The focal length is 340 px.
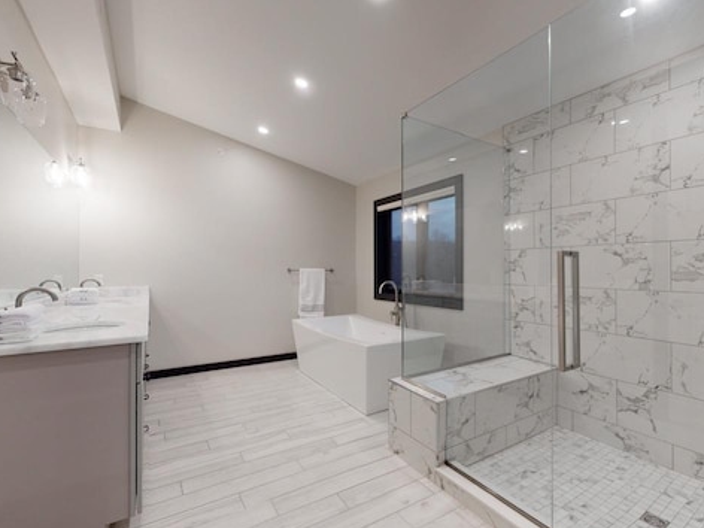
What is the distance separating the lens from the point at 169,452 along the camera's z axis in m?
2.37

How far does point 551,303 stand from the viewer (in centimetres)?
239

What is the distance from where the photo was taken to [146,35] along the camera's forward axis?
2.78m

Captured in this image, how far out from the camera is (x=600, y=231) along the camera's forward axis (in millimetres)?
2151

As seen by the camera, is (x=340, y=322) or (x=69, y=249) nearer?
(x=69, y=249)

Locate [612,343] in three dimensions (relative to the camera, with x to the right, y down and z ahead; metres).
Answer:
(1.78, 0.54, 2.09)

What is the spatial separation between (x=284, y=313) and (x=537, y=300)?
3.09 metres

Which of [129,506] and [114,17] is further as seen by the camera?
[114,17]

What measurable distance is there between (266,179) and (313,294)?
157 centimetres

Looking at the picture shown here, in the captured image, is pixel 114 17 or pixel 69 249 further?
pixel 69 249

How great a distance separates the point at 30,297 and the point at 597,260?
3.69 meters

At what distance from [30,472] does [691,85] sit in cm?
361

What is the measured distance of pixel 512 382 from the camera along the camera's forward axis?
6.97ft

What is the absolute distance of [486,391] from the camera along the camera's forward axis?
6.62 ft

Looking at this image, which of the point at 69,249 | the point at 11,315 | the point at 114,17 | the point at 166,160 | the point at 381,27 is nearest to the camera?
the point at 11,315

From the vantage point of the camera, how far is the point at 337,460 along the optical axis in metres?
2.14

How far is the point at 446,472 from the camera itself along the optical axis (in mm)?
1788

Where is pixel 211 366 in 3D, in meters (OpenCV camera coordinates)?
(-1.55, 1.17, 4.15)

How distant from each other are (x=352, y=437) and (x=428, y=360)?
784mm

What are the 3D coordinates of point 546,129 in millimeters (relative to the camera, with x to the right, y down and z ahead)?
(1505, -1034, 2427)

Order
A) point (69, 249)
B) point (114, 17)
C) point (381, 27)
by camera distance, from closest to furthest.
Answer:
1. point (381, 27)
2. point (114, 17)
3. point (69, 249)

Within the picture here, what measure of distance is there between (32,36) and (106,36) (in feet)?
1.30

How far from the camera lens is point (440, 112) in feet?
8.91
